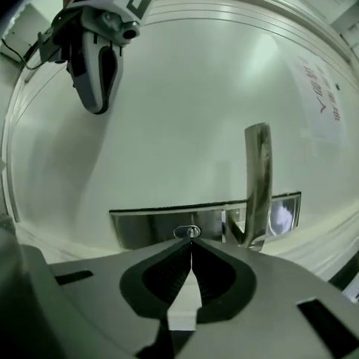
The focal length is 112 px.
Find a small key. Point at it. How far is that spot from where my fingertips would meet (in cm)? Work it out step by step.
Where the fingertips would meet: pixel (184, 239), depth ≈ 10.7 cm
Small key: pixel (189, 231), depth ≈ 15.8 cm
Forward = object depth − fingertip depth = 15.8 − 10.7 = 5.1 cm
Right of the fingertips ≈ 0.4 cm
Down from the fingertips ≈ 1.4 cm
Distance = √(forward² + right² + down²) = √(5.1² + 0.4² + 1.4²) = 5.3 cm
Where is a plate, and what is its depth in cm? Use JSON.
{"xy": [146, 225], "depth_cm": 16.2}
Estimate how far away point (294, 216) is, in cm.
15.8
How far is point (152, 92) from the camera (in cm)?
14.8
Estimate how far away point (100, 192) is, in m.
0.17
